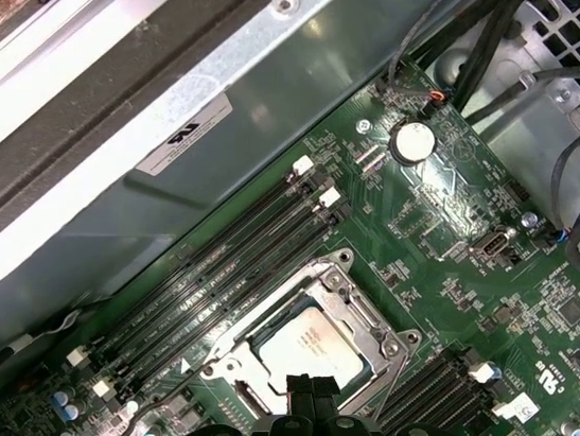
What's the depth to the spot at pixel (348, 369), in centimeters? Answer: 21.1 cm.
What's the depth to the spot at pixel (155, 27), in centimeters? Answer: 7.4 cm.
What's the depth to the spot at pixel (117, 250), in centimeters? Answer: 16.2 cm.
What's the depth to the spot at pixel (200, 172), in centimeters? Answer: 15.3 cm.
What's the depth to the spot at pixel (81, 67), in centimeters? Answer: 25.1 cm.
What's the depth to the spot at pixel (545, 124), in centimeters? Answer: 23.8 cm.
